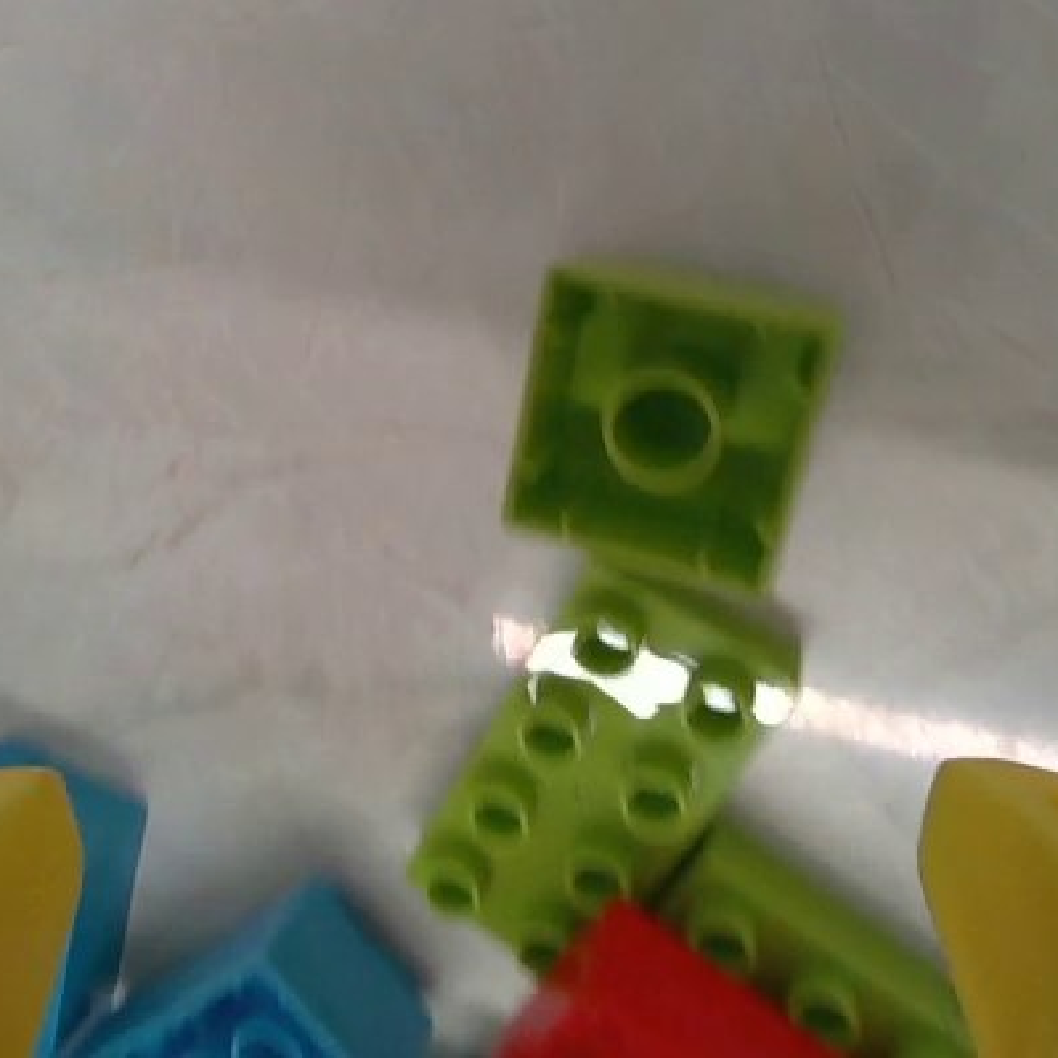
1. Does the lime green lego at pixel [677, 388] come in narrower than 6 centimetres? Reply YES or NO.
YES.
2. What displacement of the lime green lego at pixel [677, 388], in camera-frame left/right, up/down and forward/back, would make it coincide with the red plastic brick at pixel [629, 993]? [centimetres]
left 0.3 / down 7.5 / forward 1.3
